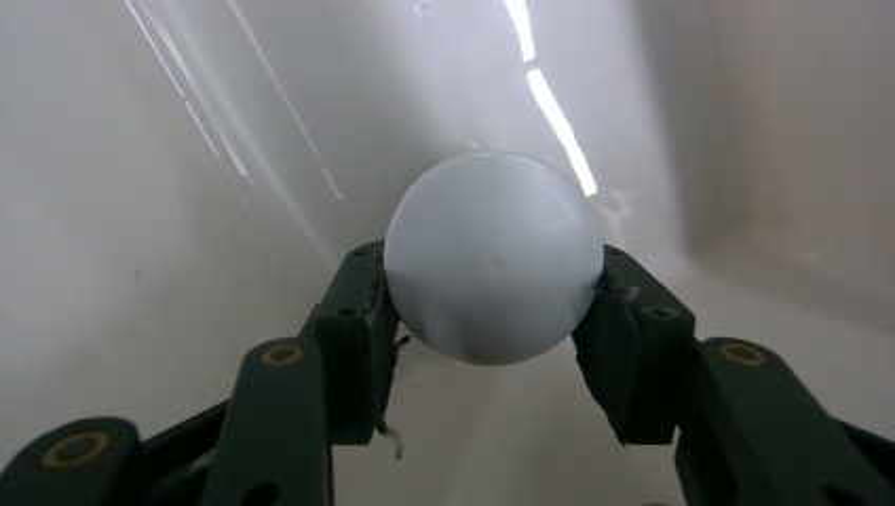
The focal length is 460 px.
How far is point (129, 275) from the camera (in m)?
0.151
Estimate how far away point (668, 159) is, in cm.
14.5
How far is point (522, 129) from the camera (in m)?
0.141
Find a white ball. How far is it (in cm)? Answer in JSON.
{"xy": [492, 258], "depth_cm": 8.6}
